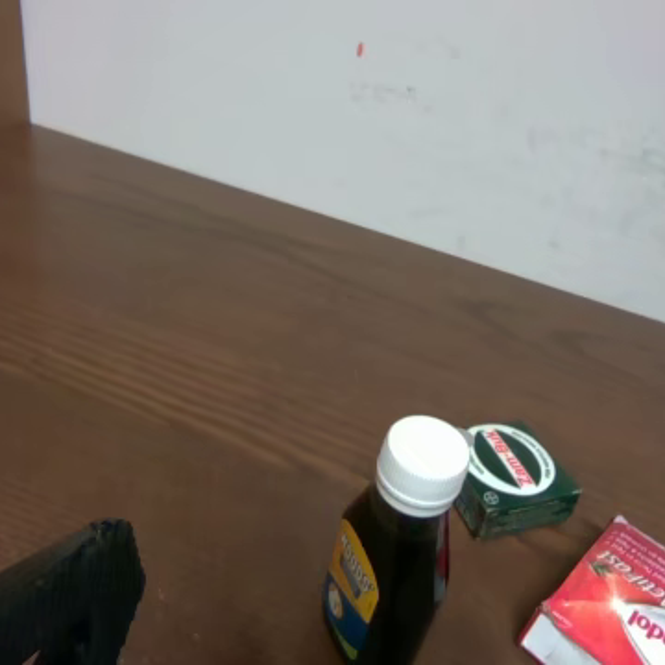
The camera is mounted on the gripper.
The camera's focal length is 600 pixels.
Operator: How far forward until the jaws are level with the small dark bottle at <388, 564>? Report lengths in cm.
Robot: 8.1 cm.
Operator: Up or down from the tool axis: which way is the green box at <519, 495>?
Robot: Down.
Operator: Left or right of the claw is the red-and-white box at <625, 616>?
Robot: Right.
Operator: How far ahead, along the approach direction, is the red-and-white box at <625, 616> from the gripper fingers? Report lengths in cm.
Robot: 10.6 cm.
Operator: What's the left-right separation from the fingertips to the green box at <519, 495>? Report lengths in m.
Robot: 0.058 m right.
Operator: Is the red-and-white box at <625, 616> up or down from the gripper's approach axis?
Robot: Down.
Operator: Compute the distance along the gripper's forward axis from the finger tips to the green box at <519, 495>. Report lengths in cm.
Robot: 17.4 cm.
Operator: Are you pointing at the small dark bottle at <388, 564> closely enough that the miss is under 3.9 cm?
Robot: No.
